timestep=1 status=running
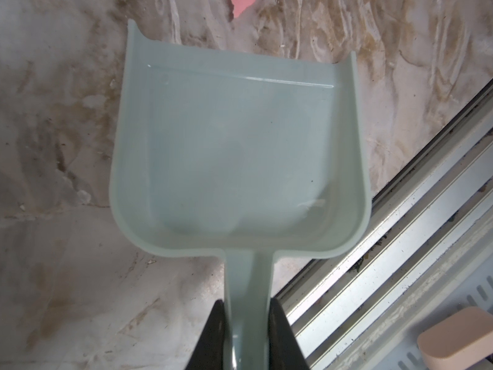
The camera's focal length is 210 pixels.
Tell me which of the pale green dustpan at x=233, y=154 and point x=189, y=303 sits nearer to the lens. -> The pale green dustpan at x=233, y=154.
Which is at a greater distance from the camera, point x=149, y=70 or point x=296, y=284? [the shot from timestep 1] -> Point x=296, y=284.
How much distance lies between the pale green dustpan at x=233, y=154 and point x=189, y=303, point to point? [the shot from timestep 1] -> 10.3 centimetres.
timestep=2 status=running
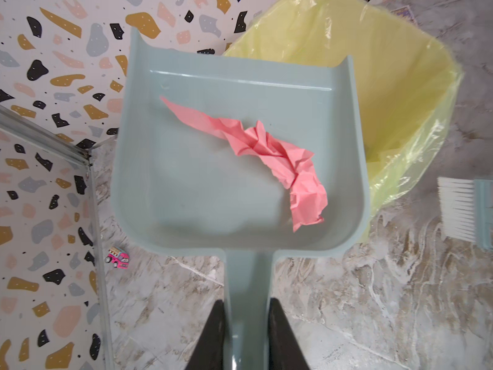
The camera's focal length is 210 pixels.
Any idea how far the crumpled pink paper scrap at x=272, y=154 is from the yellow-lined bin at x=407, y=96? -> 17.1 centimetres.
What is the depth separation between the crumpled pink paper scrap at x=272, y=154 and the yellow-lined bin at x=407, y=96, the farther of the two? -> 8.0 centimetres.
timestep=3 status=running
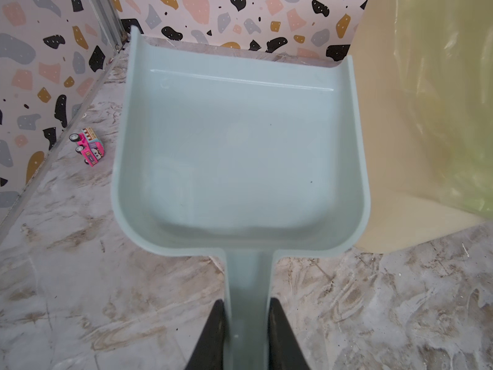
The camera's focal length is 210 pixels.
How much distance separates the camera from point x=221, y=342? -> 7.2 centimetres.
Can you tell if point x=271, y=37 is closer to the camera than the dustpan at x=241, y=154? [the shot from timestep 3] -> Nope.
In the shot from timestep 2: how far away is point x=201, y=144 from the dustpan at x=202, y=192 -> 2.7 centimetres.
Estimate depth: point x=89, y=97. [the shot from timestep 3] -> 42.9 centimetres.
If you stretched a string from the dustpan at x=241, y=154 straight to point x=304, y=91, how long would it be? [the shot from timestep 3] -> 5.7 centimetres.
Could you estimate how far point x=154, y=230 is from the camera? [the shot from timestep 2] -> 10.6 centimetres.
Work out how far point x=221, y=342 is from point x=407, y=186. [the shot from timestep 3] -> 16.5 centimetres.
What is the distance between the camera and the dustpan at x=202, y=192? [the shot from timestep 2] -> 11.8 centimetres.
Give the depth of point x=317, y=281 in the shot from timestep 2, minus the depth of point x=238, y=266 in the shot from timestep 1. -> 30.3 centimetres.
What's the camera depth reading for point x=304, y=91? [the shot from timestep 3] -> 13.4 centimetres.
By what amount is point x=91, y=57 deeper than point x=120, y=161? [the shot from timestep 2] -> 34.7 centimetres.
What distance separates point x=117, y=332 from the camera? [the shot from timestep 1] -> 13.9 centimetres.
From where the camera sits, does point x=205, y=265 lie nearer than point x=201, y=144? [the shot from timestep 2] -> Nope.
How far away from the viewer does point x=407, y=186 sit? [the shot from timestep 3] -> 15.8 centimetres.
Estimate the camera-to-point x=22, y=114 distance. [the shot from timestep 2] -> 48.0 centimetres.
